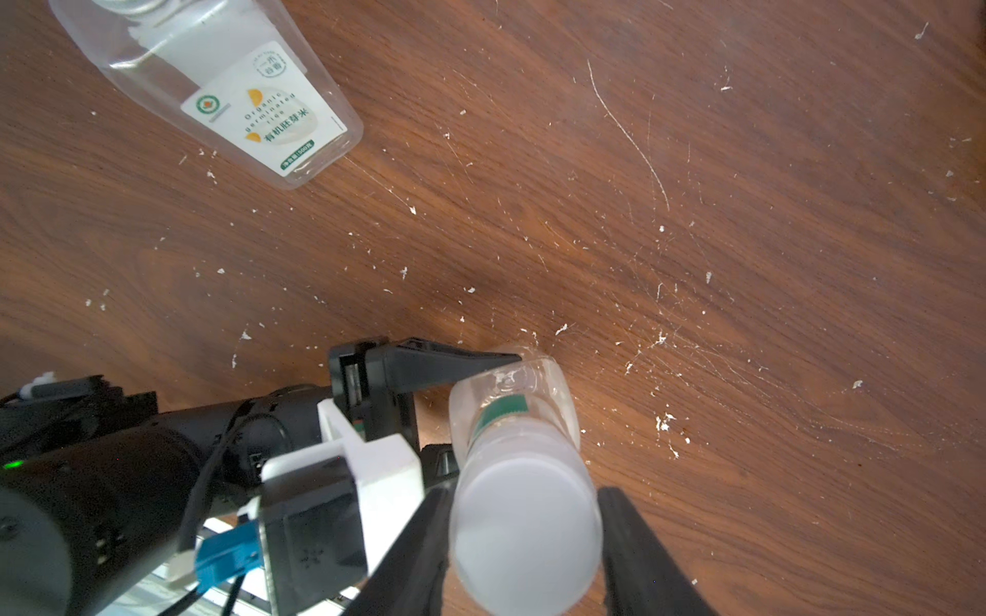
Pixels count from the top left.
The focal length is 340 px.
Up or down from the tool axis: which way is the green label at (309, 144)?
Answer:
Up.
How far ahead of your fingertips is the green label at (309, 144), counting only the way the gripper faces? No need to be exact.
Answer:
Approximately 21 cm.
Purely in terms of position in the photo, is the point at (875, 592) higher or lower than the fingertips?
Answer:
Lower.
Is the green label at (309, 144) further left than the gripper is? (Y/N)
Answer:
Y.
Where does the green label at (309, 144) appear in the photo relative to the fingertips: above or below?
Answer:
Above.
